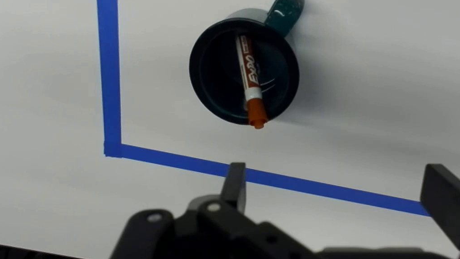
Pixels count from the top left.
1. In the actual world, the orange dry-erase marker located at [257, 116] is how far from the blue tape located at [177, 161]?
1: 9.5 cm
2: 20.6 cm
2
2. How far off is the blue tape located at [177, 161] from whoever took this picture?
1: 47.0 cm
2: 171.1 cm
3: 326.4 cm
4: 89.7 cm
1
